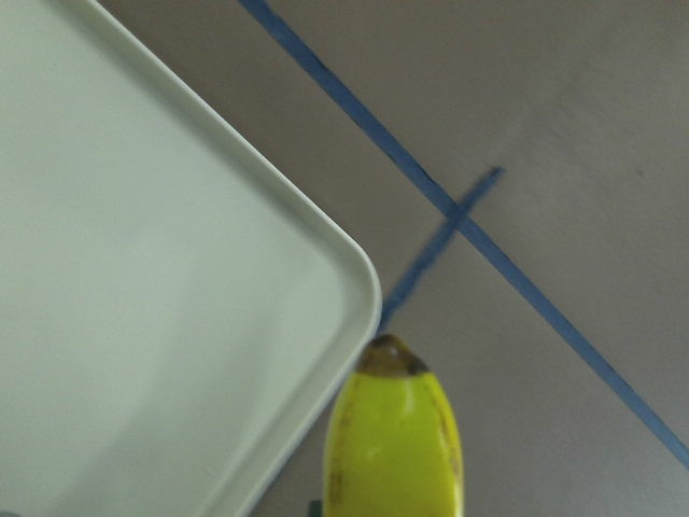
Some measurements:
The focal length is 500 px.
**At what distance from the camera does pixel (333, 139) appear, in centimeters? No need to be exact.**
Relative to the camera, pixel (333, 139) sits at a depth of 25 centimeters.

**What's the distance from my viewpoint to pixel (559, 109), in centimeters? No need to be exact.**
Pixel (559, 109) is at a depth of 30 centimeters.

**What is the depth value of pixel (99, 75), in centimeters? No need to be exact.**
From the viewpoint of this photo, pixel (99, 75) is 21 centimeters away.

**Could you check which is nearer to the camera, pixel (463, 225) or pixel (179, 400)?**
Of pixel (179, 400) and pixel (463, 225), the one nearer the lens is pixel (179, 400).

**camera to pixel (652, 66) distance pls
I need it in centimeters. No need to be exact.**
Pixel (652, 66) has a depth from the camera of 32 centimeters.

